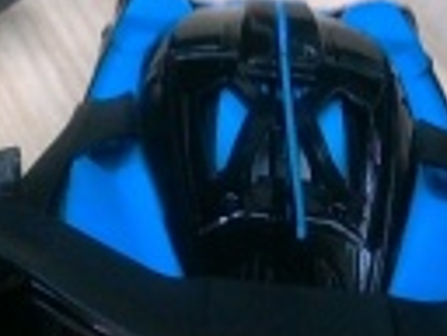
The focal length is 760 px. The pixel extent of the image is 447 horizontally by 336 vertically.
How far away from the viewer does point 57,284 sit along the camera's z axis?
0.247 feet

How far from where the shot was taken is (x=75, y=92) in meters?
0.195

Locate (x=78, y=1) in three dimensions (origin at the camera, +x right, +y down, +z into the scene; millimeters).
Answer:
(-42, -48, 216)

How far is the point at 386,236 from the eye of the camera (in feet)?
0.296

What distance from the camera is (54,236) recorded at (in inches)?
3.14

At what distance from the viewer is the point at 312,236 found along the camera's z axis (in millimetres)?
88

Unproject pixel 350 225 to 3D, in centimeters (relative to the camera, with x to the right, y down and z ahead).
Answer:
(1.5, 0.7, 8.9)

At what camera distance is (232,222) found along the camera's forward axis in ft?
0.294

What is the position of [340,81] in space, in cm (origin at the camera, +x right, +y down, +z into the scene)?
(1.5, -1.1, 9.9)

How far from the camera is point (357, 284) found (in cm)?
8.8

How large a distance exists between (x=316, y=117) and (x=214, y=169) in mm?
14

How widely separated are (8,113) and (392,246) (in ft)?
0.412

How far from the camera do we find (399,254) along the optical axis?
0.294 feet

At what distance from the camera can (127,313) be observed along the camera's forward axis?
0.072m

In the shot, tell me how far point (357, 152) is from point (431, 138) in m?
0.015
